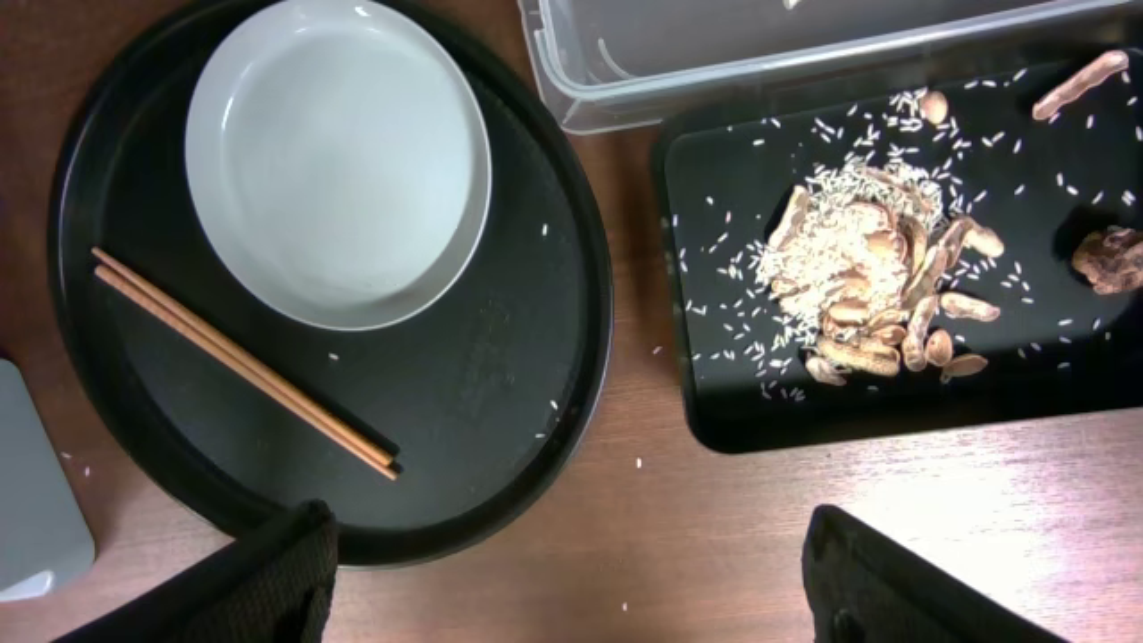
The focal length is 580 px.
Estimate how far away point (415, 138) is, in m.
0.344
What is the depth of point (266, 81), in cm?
34.5
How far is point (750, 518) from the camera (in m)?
0.373
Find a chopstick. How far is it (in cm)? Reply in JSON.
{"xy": [116, 275], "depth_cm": 38.5}
